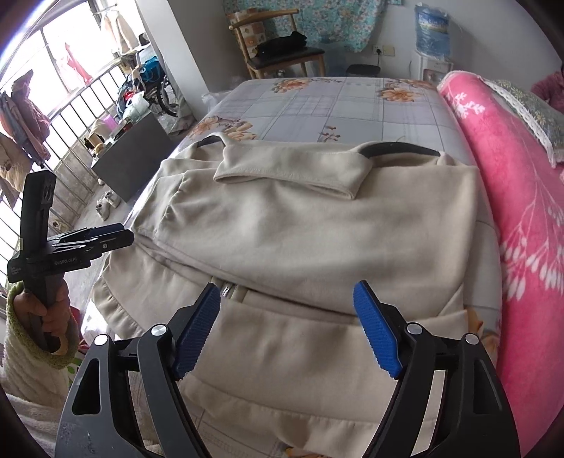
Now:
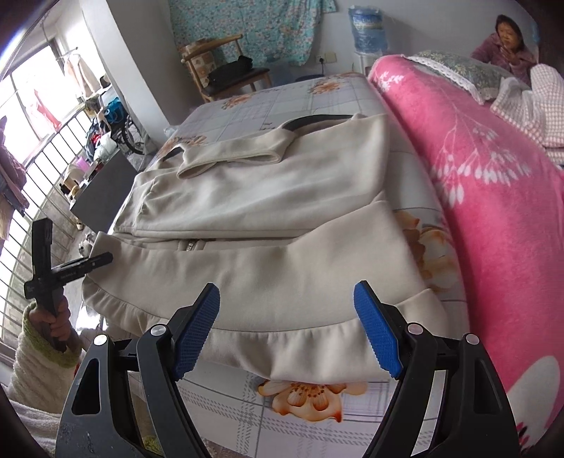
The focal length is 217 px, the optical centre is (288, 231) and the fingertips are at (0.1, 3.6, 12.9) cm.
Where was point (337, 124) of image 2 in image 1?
[422, 163]
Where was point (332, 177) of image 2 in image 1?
[413, 249]
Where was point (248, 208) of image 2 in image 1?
[309, 270]
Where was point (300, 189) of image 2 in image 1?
[376, 260]
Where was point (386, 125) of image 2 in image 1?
[477, 186]
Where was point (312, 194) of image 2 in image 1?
[389, 272]
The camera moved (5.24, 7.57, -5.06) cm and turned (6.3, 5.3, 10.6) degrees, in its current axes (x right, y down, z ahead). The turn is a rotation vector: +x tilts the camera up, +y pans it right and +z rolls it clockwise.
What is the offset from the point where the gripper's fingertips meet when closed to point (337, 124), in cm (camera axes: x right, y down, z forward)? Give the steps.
Match in image 1: (422, 163)
Lens distortion: large, but it has little effect on this depth
Without the rotation = (422, 163) rotated by (-6.3, -5.3, -10.6) degrees = (381, 171)
Disparity in y = 171 - 124 = 47 px
Pixels from centre = 171 - 231 = -60 px
Depth = (focal length * move down - pixels from centre * move ahead) / disparity = (217 * 7.57 - (-60) * (-5.06)) / 47 = (1642.69 - 303.6) / 47 = 1339.09 / 47 = 28.5 cm
Right of the camera: about 7.2 cm
Down from the camera: about -15.7 cm
From the fingertips = (right, down, depth) - fingertips = (7.2, -15.7, 28.5) - (0.1, 3.6, 12.9) = (7.1, -19.3, 15.6) cm
Would closing now pinch that exact spot? no
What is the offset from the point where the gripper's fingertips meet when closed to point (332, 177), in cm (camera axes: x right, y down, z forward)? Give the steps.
Match in image 1: (413, 249)
Lens distortion: large, but it has little effect on this depth
Without the rotation = (413, 249) rotated by (-6.3, -5.3, -10.6) degrees = (392, 251)
Disparity in y = 251 - 177 = 74 px
Pixels from centre = 251 - 231 = 20 px
Depth = (focal length * move down - pixels from centre * move ahead) / disparity = (217 * 7.57 - 20 * (-5.06)) / 74 = (1642.69 - (-101.2)) / 74 = 1743.89 / 74 = 23.6 cm
Right of the camera: about 5.0 cm
Down from the camera: about -6.0 cm
From the fingertips = (right, down, depth) - fingertips = (5.0, -6.0, 23.6) - (0.1, 3.6, 12.9) = (4.9, -9.6, 10.7) cm
Would closing now pinch that exact spot? no
